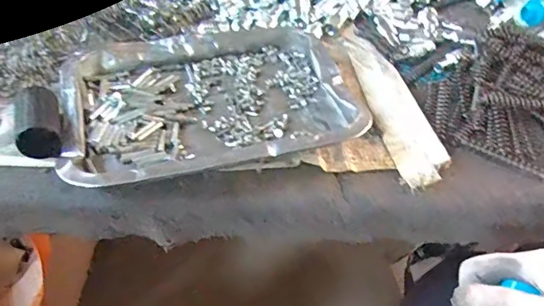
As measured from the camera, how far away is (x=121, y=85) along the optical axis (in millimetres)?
437

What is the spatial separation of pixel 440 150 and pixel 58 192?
1.045 ft

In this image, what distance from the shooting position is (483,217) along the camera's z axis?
15.03 inches

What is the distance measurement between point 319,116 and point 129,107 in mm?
174

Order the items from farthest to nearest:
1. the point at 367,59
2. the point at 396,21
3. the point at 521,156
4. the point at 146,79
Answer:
the point at 396,21, the point at 367,59, the point at 146,79, the point at 521,156

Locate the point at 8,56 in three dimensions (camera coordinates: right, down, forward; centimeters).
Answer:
(-26.0, -9.6, 45.1)

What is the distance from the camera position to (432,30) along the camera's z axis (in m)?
0.55

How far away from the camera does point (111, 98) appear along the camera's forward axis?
0.42m

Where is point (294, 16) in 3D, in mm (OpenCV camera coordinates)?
(26, -161, 535)

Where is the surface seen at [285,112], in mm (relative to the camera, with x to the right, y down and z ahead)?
(13, -38, 430)

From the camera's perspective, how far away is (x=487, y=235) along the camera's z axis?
15.16 inches

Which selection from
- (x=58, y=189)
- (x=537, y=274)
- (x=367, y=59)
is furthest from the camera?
(x=367, y=59)

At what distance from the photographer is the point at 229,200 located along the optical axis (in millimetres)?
366

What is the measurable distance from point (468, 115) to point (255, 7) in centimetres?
27.2

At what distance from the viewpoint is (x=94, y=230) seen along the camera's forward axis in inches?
14.67

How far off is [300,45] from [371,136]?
0.14 m

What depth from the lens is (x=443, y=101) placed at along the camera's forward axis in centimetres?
45.4

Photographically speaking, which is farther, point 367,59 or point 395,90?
point 367,59

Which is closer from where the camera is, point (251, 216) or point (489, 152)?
point (251, 216)

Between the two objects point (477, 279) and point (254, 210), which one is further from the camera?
point (254, 210)

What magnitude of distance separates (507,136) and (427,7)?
0.805 ft

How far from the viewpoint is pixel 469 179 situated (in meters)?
0.39

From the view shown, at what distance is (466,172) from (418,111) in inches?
2.79
